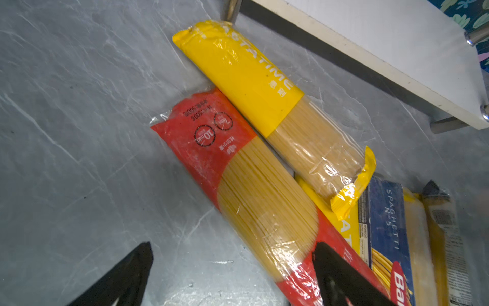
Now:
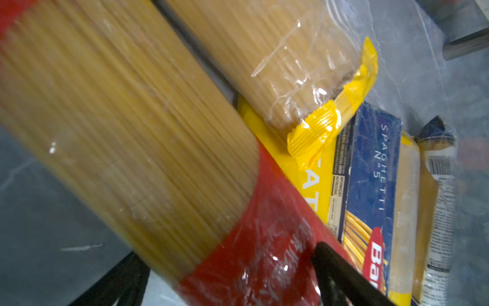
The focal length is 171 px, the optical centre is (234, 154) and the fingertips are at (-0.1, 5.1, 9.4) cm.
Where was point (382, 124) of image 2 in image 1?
[387, 189]
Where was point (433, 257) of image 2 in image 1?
[453, 293]
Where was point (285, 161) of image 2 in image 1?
[330, 215]
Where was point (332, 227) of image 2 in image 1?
[364, 260]
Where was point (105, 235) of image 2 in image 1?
[234, 255]
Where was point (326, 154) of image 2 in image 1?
[352, 210]
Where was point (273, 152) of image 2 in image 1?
[322, 209]
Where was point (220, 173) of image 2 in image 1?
[301, 221]
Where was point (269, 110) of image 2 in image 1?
[319, 187]
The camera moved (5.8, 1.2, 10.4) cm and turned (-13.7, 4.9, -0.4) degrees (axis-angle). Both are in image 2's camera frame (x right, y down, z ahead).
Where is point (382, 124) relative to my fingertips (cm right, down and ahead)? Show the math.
Match in image 1: (387, 189)
Lens distortion: small, but non-square pixels can throw off triangulation
Depth by eye ≈ 14.7 cm
Right of the camera ≈ 12.8 cm
Down from the camera ≈ -2.4 cm
From the fingertips = (right, down, depth) − fingertips = (12.8, -2.4, 14.7) − (-0.1, 5.1, 9.4) = (12.9, -7.5, 5.3) cm
If I closed now, would that point be between the fingertips? no
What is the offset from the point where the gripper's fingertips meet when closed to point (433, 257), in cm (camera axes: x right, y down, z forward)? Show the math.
Match in image 1: (453, 293)
Lens distortion: small
With the camera's turn undone = (453, 293) rotated by (13.7, -4.9, 0.4) degrees = (393, 228)
Parallax in x = 393 − 433 = -40 px
Pixels from centre = 393 − 234 = 159 px
Depth = (focal length × move right − pixels from centre × move ahead) ÷ parallax = (171 × 5.8 − 159 × 10.4) ÷ (-40) = (991.8 − 1653.6) ÷ (-40) = -661.8 ÷ (-40) = 16.5 cm
Right of the camera ≈ 19.2 cm
Down from the camera ≈ 9.3 cm
From the fingertips = (right, down, depth) − fingertips = (19.2, 9.3, 16.5) − (-0.1, 5.1, 9.4) = (19.3, 4.2, 7.1) cm
If I closed now, would that point be between the fingertips? no
